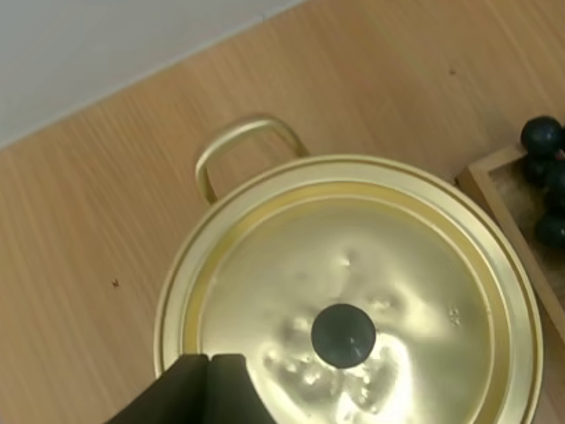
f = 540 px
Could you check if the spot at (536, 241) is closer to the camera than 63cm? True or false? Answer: true
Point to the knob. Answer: (343, 333)
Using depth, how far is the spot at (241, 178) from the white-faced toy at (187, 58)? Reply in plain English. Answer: I can't see the white-faced toy here.
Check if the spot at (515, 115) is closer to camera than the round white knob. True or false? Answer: I can't tell, because I don't see any round white knob.
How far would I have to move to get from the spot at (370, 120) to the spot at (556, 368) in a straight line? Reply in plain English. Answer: It comes to 18cm.
